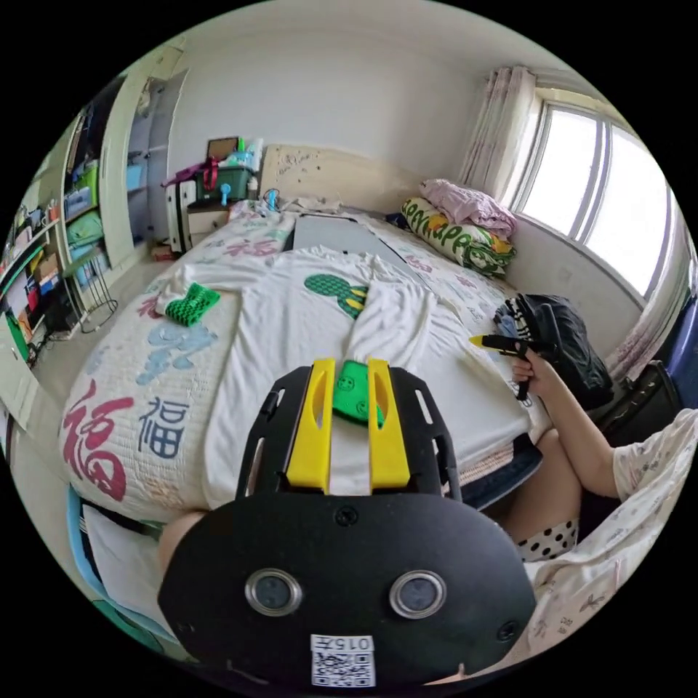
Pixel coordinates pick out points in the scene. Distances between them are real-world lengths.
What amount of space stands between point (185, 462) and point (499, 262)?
252.6 centimetres

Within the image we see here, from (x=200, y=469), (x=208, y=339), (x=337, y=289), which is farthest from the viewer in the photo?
(x=337, y=289)

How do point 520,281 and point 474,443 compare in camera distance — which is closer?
point 474,443

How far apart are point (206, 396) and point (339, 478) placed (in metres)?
0.306

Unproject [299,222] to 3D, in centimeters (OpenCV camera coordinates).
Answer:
(-42.5, -110.5, 144.8)

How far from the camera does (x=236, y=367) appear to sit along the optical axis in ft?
1.335

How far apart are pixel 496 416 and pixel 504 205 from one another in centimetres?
264.1

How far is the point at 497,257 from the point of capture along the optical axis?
1.586m

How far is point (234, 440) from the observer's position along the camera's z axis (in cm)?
30.0

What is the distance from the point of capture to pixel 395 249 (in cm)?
131.6

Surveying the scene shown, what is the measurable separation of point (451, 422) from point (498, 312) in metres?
0.792

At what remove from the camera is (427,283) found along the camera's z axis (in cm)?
95.8

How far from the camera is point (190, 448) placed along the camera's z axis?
27.5 cm

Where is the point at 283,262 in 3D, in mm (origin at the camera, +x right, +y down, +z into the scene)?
(-283, -398, 789)

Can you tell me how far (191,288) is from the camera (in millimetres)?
531

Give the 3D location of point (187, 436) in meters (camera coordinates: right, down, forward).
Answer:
(-0.301, 0.148, 0.288)

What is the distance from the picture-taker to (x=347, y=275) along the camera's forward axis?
78.3cm

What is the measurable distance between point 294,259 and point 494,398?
91.1cm

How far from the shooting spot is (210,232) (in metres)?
1.770

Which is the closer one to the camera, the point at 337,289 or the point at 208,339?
the point at 208,339

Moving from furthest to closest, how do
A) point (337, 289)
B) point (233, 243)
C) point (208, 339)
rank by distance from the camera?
point (233, 243), point (337, 289), point (208, 339)

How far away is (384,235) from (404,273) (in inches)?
38.17

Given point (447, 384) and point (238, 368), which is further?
point (447, 384)
